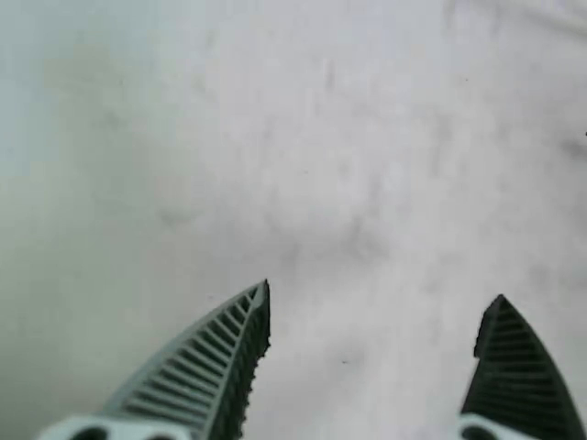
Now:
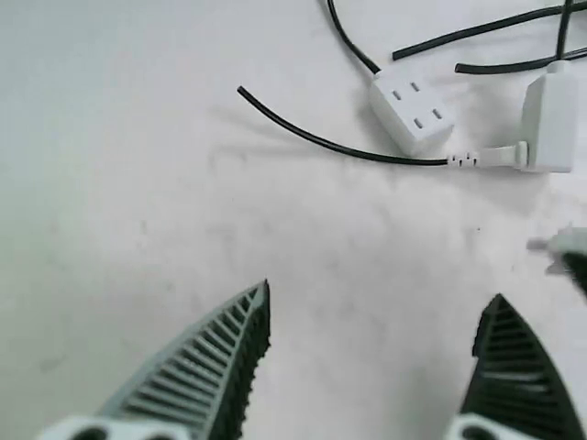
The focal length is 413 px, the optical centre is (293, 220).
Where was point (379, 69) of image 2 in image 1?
out of view
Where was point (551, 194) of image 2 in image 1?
out of view
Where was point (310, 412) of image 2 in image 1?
hidden
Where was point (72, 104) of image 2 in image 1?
out of view
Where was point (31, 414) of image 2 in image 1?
[128, 265]
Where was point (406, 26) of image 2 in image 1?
out of view
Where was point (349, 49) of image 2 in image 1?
out of view
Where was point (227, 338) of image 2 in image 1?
on the gripper
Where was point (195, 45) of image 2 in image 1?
out of view
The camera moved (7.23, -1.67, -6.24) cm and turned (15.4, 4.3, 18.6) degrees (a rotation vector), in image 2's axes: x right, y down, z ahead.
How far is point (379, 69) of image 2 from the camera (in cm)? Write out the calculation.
In image 1: out of view, so can't triangulate
Estimated depth ≈ 25.9 cm
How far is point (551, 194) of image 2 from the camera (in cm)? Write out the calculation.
In image 1: out of view, so can't triangulate
Estimated depth ≈ 22.8 cm
